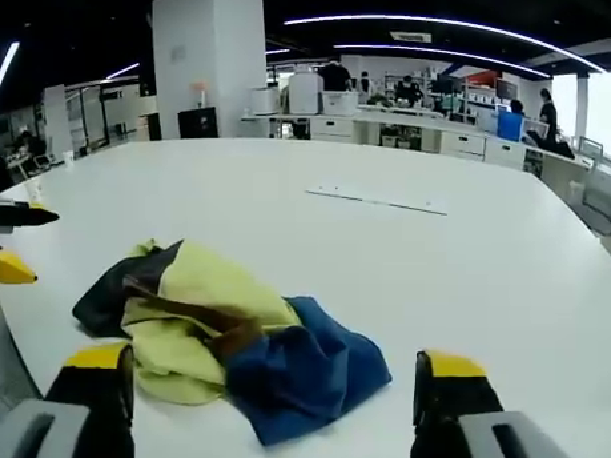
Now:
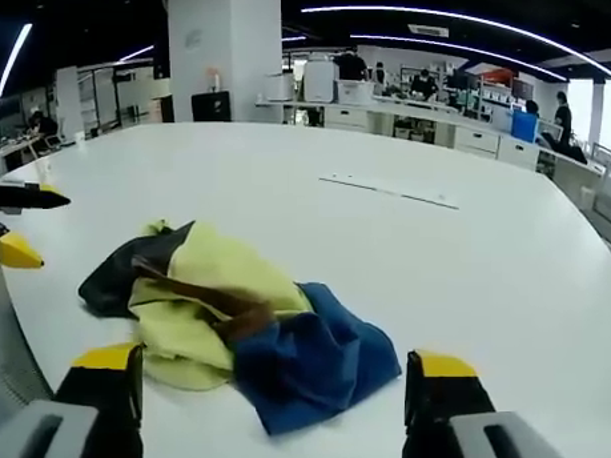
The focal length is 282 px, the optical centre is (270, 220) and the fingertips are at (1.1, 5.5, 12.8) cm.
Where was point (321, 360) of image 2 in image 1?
[310, 371]
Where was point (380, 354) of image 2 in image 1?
[369, 363]
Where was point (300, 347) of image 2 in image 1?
[289, 360]
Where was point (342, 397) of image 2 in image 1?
[333, 406]
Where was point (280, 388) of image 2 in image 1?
[272, 399]
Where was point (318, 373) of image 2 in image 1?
[308, 384]
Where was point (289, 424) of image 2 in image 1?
[282, 434]
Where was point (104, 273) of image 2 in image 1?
[97, 293]
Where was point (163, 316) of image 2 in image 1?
[155, 334]
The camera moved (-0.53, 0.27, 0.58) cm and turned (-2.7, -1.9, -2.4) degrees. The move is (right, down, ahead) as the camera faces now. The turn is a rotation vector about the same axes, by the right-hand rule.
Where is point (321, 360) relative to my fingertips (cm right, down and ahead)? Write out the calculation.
Same point in image 1: (310, 371)
Lens distortion: too large to triangulate
Depth ≈ 16.6 cm
Right of the camera ≈ 3.4 cm
Down from the camera ≈ 9.2 cm
From the fingertips = (right, down, depth) − fingertips = (3.4, 9.2, 16.6) − (1.1, 5.5, 12.8) = (2.3, 3.7, 3.8) cm
Is that point where the fingertips would close? no
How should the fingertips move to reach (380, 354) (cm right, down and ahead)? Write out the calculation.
Same point in image 1: (369, 363)
Lens distortion: too large to triangulate
Depth ≈ 17.8 cm
Right of the camera ≈ 8.0 cm
Down from the camera ≈ 9.8 cm
From the fingertips = (right, down, depth) − fingertips = (8.0, 9.8, 17.8) − (1.1, 5.5, 12.8) = (6.9, 4.3, 5.0) cm
Is that point where the fingertips would close? no
